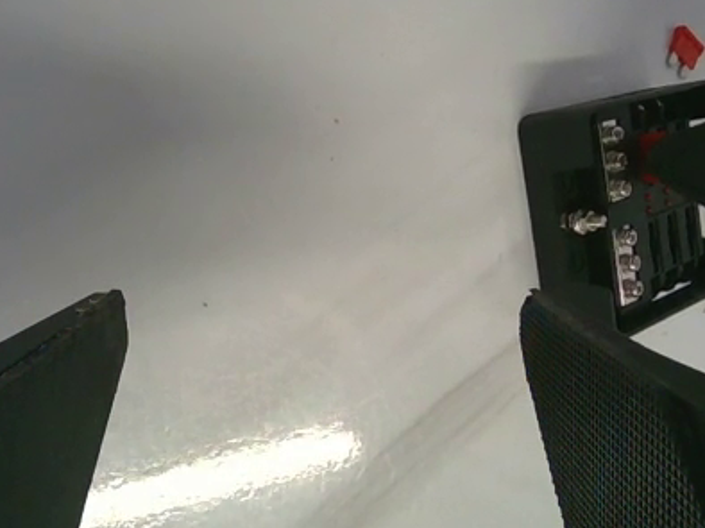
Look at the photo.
(1) How far ahead, along the approach direction, is the small red fuse @ (686, 47) from the gripper fingers? Measure in cm.
Solution: 17.9 cm.
(2) how far left-right is the small red fuse @ (686, 47) relative to the hand
Measure in cm.
Solution: Right 17.2 cm.
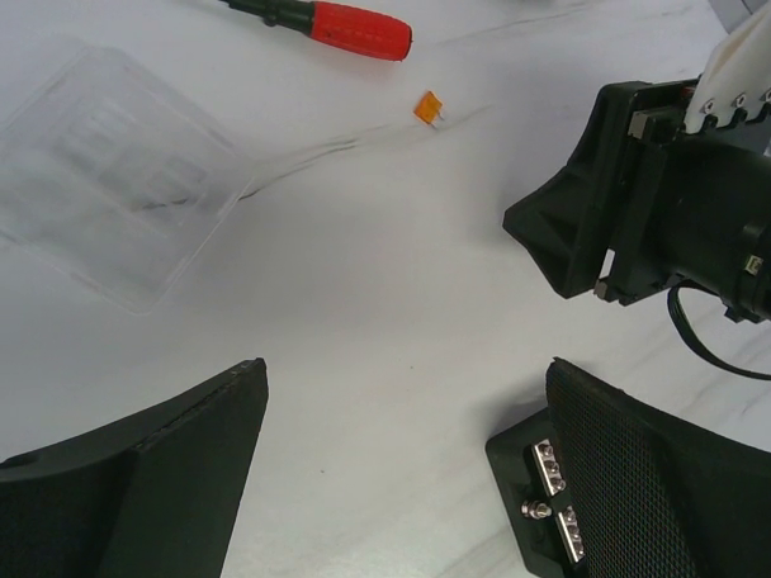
(3) How far ahead, along the approach direction, is the tiny orange fuse @ (429, 107) from the gripper fingers? Measure in cm.
Solution: 20.4 cm.
(4) how far left-right is the tiny orange fuse @ (429, 107) relative to the hand
Measure in cm.
Solution: Right 2.0 cm.
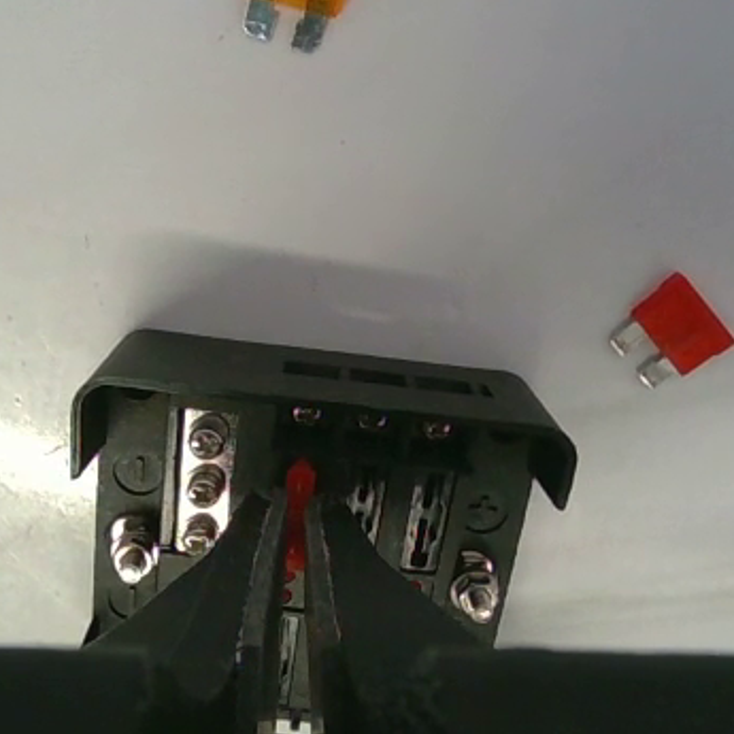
(5) How far ahead, along the approach direction, is the small red fuse @ (675, 322) from the gripper fingers? Measure in cm.
Solution: 3.9 cm.
(6) how far left-right is the small red fuse @ (675, 322) relative to the hand
Measure in cm.
Solution: Right 7.9 cm.
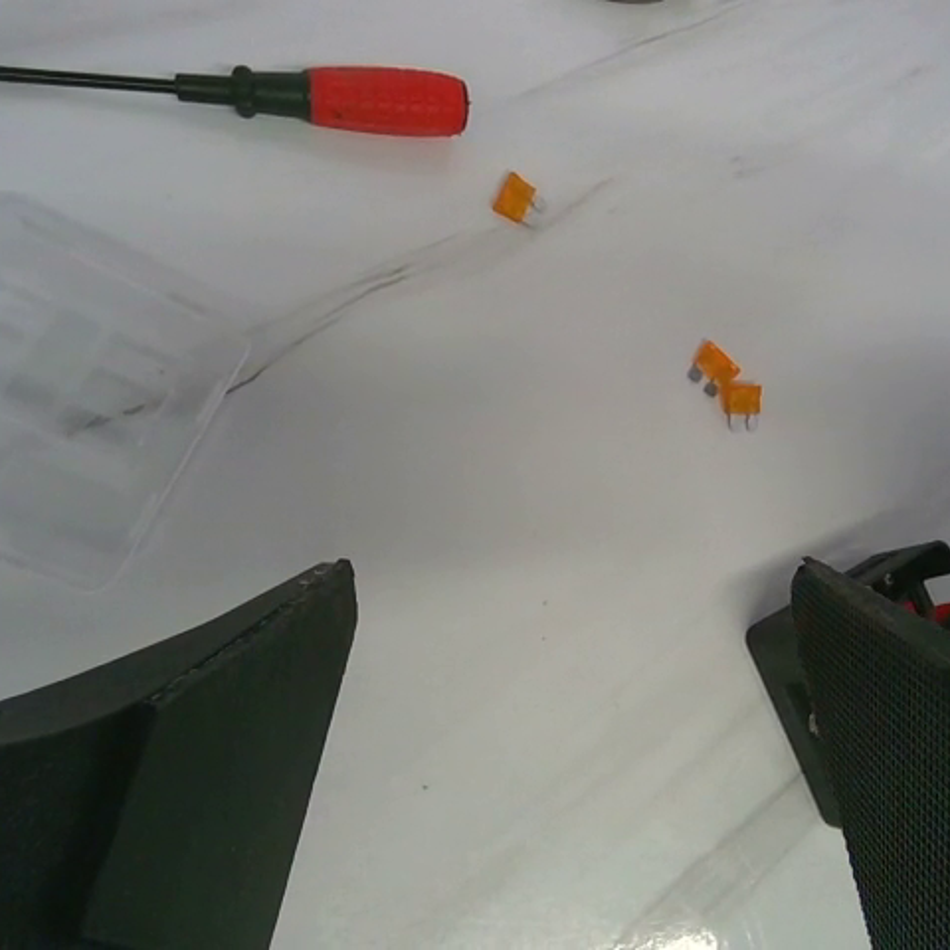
(7) How far ahead, along the approach direction, is the screwdriver @ (380, 99) from the gripper fingers? Measure in cm.
Solution: 19.6 cm.
(8) how far left-right is the screwdriver @ (380, 99) relative to the hand
Measure in cm.
Solution: Left 6.1 cm.
